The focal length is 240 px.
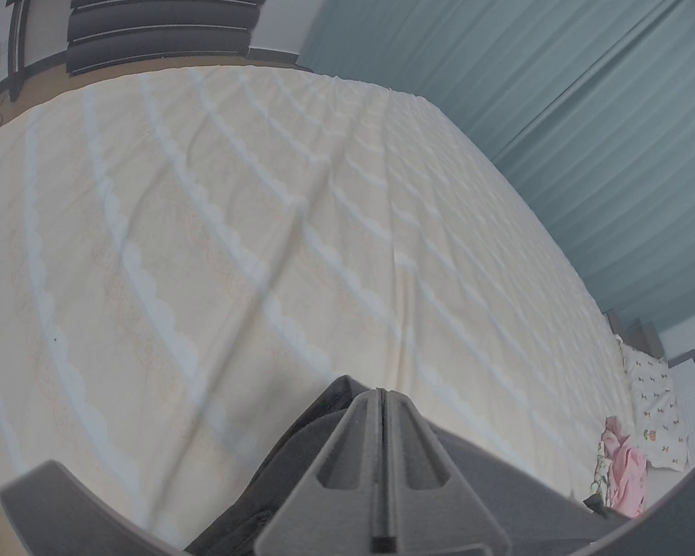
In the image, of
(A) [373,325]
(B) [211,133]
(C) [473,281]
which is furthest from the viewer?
(C) [473,281]

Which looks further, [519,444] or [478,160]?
[478,160]

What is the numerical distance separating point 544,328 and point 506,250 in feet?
0.614

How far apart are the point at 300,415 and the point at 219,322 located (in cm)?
8.4

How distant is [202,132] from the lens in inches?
9.25

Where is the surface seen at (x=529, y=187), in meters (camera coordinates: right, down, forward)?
(1.002, -0.511, 1.046)

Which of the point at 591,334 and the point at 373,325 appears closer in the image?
the point at 373,325

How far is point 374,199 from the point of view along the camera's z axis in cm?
30.3

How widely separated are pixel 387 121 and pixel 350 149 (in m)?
0.235

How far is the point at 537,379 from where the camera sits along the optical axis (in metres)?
0.289

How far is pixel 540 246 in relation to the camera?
0.628 metres

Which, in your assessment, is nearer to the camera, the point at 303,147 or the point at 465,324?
the point at 465,324

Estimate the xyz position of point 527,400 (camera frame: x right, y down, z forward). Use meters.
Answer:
(0.250, 0.178, 0.258)

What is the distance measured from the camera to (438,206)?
0.387 metres

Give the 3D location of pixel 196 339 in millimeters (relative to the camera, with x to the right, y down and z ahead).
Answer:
(-102, 41, 147)

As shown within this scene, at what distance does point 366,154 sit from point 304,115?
122 millimetres

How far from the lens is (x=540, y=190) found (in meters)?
1.011

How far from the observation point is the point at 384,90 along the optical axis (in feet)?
1.983

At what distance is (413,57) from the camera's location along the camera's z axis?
42.74 inches

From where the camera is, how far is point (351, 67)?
1.369 m

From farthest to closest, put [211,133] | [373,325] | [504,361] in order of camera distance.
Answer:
[504,361] → [211,133] → [373,325]

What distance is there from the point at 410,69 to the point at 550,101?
2.779 feet

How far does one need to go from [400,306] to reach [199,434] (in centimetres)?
19.7
